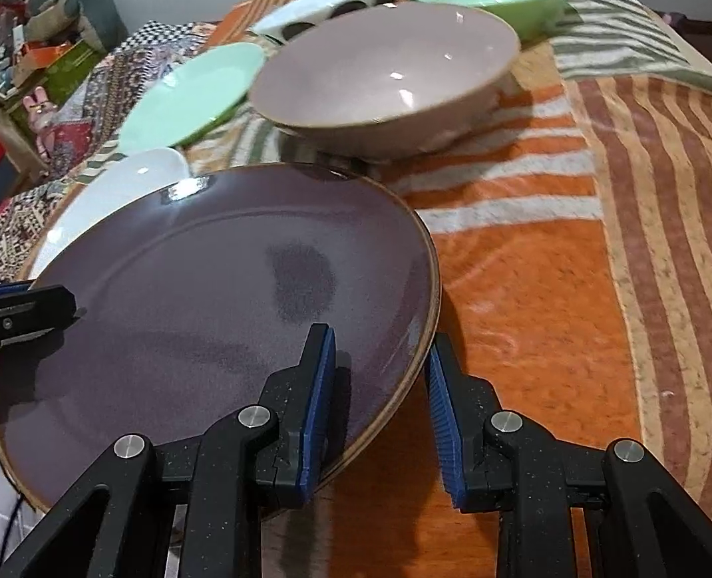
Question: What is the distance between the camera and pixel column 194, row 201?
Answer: 203 millimetres

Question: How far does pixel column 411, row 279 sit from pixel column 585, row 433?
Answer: 88 millimetres

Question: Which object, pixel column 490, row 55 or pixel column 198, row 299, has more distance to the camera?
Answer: pixel column 490, row 55

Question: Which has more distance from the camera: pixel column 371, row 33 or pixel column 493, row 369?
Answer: pixel column 371, row 33

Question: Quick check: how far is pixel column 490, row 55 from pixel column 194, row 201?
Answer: 181 millimetres

